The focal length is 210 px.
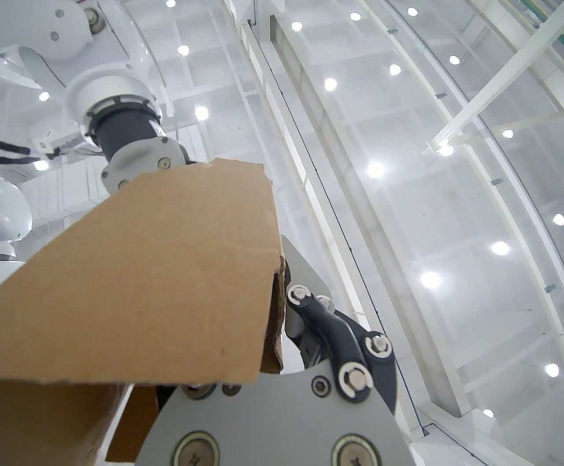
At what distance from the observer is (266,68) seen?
6486 millimetres

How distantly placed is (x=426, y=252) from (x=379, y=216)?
170.2 cm

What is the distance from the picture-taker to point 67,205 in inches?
271.81

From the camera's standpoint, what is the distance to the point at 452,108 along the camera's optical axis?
11.219 feet

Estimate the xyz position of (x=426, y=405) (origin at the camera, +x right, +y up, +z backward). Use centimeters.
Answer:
(415.1, -455.6, -534.8)

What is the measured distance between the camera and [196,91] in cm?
758.3

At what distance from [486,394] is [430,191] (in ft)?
18.36

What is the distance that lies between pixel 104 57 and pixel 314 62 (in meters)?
8.85

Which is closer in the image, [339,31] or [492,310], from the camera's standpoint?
[492,310]

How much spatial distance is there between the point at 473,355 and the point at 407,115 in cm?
720.2

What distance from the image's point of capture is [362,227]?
20.036 feet

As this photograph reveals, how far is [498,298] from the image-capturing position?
5125 millimetres

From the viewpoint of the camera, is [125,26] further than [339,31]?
No

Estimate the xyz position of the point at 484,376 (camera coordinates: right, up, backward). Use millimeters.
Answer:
(5432, -3546, -4899)

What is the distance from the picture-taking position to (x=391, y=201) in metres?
5.98

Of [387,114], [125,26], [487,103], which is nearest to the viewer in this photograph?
[125,26]

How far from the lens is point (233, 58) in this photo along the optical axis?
7713 millimetres

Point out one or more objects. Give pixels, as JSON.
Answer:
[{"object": "carton", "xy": [145, 281]}]
